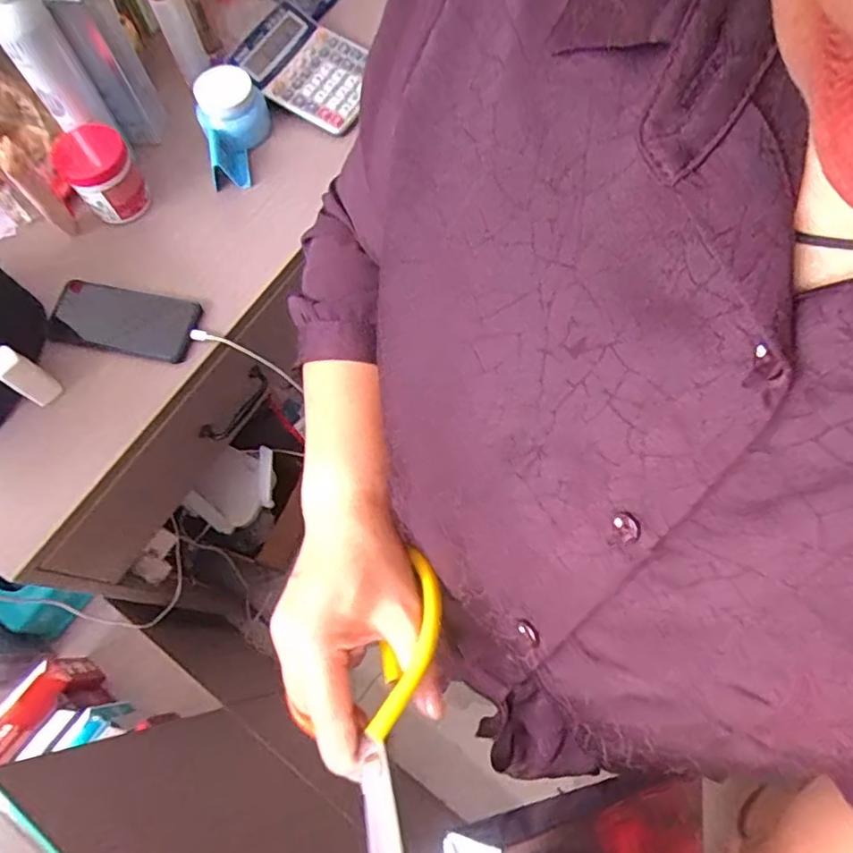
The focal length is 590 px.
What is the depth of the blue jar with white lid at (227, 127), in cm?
71.6
